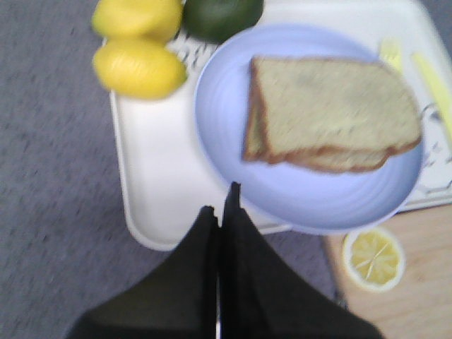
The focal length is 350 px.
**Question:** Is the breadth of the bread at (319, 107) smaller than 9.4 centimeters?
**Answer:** No.

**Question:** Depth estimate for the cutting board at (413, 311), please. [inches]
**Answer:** I'd say 12.0 inches.

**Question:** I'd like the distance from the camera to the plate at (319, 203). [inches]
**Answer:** It's roughly 12.6 inches from the lens.

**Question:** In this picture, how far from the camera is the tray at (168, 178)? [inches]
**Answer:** It's about 12.6 inches away.

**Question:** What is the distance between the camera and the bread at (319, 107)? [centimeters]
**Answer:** It's roughly 29.8 centimeters from the lens.

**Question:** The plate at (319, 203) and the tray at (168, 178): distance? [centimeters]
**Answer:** It comes to 14.1 centimeters.

